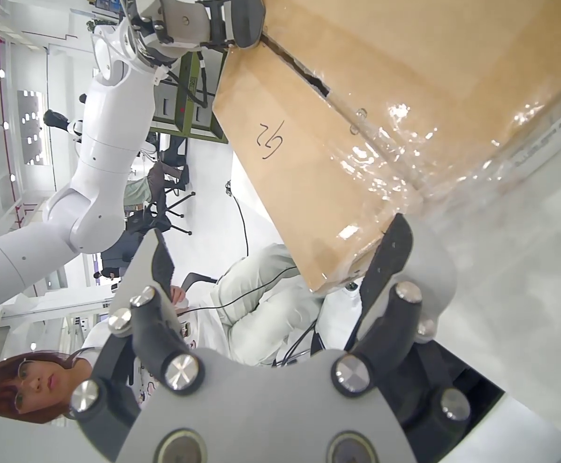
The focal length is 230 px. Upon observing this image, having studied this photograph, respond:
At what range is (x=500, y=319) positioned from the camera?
21.3cm

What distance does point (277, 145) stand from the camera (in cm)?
20.4

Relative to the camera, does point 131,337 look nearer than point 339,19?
Yes

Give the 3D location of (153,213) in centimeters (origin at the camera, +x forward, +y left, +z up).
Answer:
(266.7, 156.9, 22.4)

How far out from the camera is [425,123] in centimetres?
10.8

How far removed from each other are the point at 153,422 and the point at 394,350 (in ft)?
0.212

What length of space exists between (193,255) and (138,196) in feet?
3.093

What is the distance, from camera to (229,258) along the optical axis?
2.024 metres

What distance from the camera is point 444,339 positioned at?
0.848ft

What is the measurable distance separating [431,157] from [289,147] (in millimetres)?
115

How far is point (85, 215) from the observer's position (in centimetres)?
37.0

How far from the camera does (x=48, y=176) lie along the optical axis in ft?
15.896

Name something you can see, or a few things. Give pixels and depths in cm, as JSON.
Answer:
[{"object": "box", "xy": [382, 74], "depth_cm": 12.3}]

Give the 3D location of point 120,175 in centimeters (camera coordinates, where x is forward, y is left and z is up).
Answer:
(38.2, 28.9, 10.1)

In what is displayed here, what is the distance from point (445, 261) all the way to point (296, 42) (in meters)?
0.207

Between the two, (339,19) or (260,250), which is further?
(260,250)

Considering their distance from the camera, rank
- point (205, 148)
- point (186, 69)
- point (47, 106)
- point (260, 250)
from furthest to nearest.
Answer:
point (47, 106) → point (205, 148) → point (186, 69) → point (260, 250)

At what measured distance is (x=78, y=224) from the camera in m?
0.366
